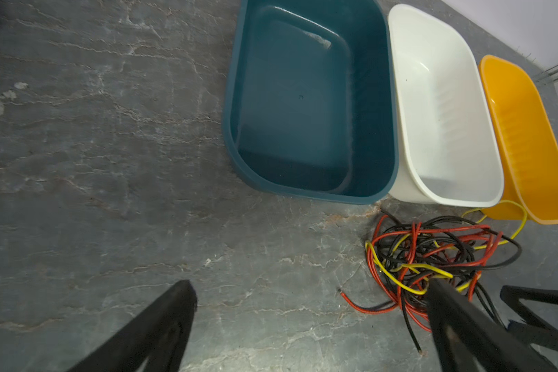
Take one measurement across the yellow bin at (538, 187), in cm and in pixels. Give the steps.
Real size ≈ 24.6 cm
Edges: (515, 65), (542, 224)
Size in pixels = √((542 − 515)² + (224 − 65)²) = 161 px
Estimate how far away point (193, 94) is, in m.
0.23
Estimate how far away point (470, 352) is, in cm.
6.9
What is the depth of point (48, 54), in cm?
19.1
